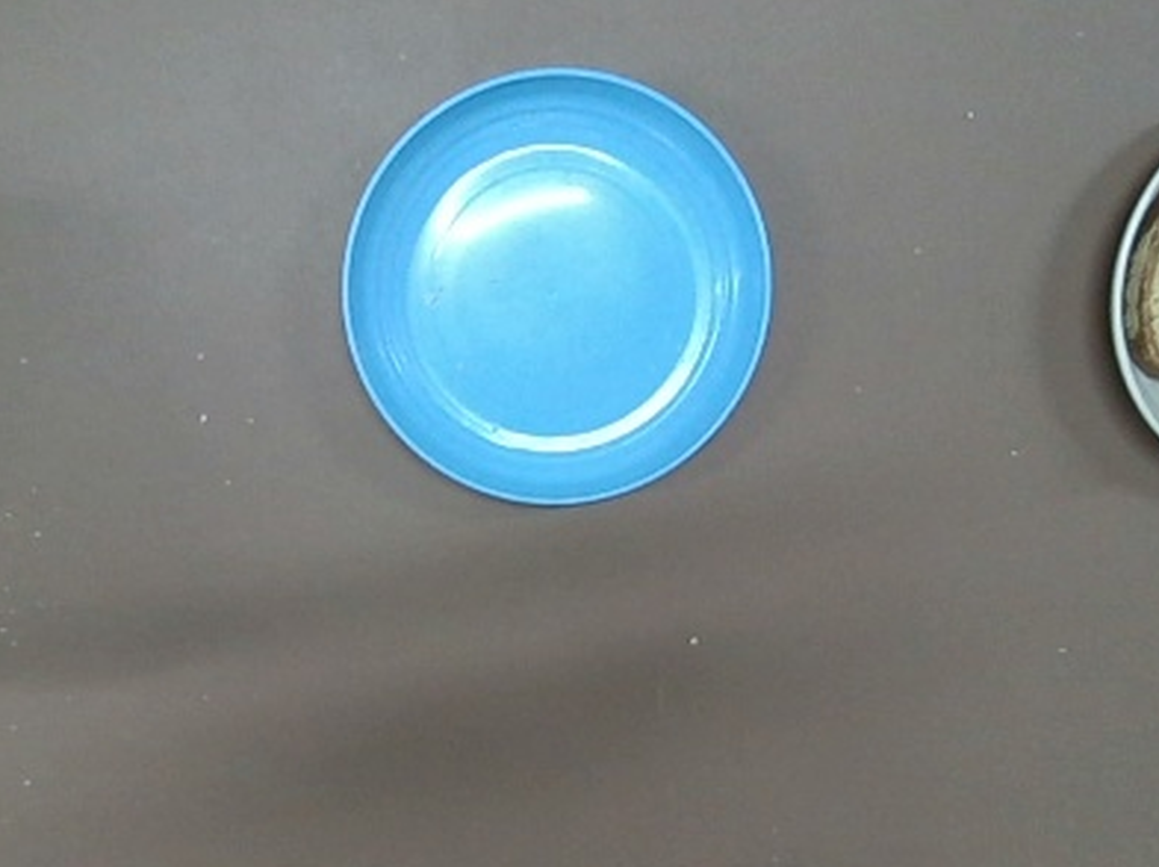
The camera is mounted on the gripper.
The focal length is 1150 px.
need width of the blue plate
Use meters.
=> 0.198 metres
